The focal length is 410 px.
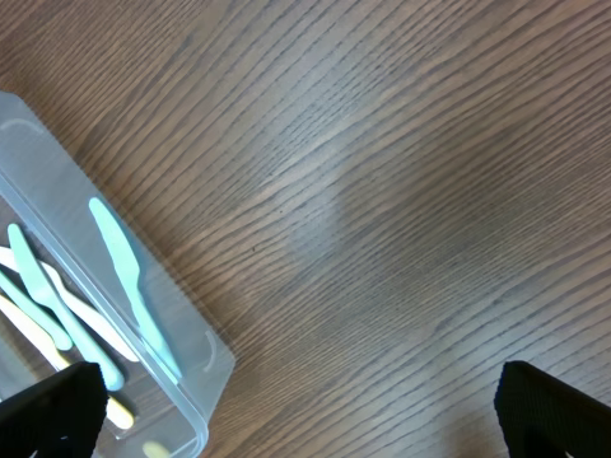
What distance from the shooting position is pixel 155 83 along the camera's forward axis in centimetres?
31.5

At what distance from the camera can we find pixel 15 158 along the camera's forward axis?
0.27 meters

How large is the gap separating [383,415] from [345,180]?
0.20 metres

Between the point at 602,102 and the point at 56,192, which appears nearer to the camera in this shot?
the point at 602,102

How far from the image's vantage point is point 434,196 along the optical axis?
298mm

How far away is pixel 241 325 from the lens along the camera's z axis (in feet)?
1.14

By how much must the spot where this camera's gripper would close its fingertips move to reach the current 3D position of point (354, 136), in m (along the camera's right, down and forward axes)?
(0.038, -0.101, 0.204)

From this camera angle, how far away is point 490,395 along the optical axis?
322mm

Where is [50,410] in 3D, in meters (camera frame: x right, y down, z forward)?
(-0.047, 0.033, 0.074)

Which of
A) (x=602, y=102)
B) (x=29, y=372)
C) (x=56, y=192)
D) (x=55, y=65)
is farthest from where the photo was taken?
(x=29, y=372)

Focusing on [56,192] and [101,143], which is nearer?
[56,192]

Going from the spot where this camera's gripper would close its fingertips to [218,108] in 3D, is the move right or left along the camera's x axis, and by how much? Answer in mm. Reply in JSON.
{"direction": "left", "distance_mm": 64}

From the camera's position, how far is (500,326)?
310 mm

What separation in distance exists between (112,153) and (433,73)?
254 millimetres

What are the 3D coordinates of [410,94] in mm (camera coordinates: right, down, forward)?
(73, -93, 286)

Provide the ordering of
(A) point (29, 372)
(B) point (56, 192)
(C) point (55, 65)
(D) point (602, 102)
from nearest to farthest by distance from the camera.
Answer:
(D) point (602, 102)
(B) point (56, 192)
(C) point (55, 65)
(A) point (29, 372)

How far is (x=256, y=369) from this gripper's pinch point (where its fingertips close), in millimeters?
275

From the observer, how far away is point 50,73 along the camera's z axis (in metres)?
0.33

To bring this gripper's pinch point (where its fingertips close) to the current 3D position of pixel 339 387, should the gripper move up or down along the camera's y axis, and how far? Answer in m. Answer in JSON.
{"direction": "down", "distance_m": 0.097}

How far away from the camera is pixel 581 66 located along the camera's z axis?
266 millimetres

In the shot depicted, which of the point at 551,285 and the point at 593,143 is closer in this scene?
the point at 593,143

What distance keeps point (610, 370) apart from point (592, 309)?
0.163 feet

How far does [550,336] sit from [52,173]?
0.39m

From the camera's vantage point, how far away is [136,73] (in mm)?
315

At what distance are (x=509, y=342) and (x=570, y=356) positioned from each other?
0.04 m

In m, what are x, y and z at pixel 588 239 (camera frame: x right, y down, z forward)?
(0.195, 0.007, 0.287)

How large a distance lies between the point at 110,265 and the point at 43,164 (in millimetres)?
90
